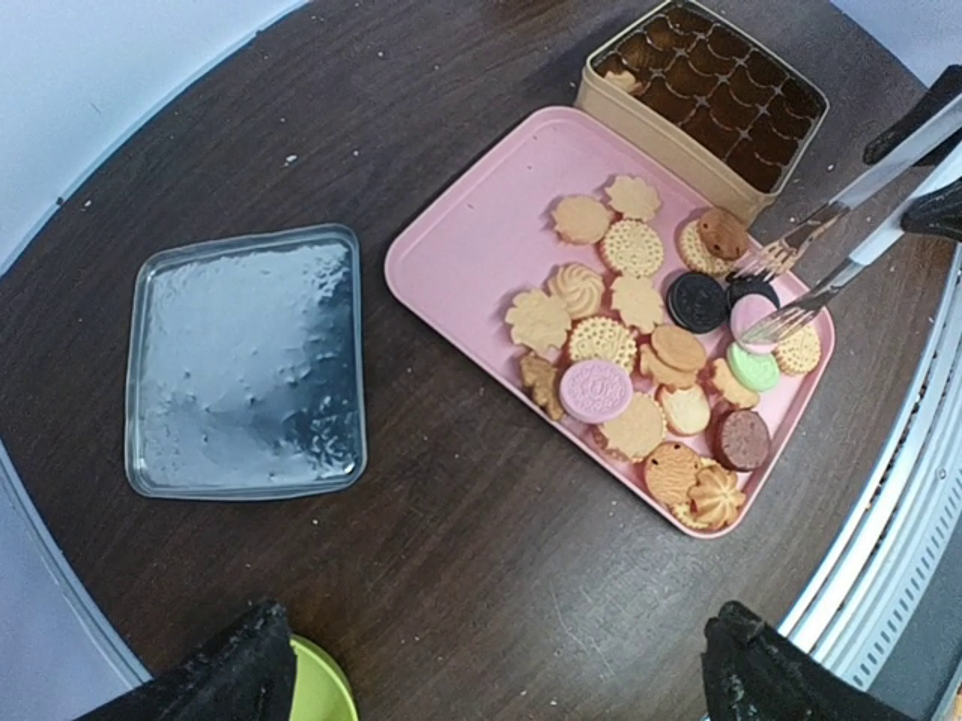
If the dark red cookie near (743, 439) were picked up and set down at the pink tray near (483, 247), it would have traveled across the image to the left.
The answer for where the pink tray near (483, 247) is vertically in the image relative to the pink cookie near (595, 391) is up.
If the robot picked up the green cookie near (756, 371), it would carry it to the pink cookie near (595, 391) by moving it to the left in the frame.
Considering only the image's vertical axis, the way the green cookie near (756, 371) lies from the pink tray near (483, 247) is down.
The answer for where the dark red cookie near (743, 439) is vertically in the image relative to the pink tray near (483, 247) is down.
